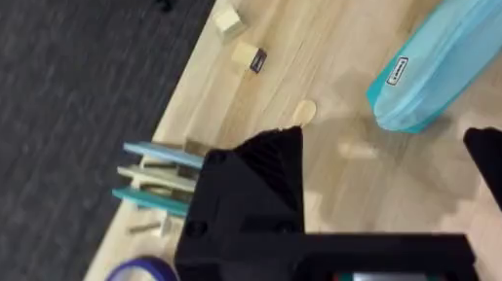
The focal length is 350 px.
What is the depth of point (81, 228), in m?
1.481
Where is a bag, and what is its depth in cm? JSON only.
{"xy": [473, 23], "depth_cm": 32.7}
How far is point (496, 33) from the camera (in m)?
0.354
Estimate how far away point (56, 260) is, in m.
1.483
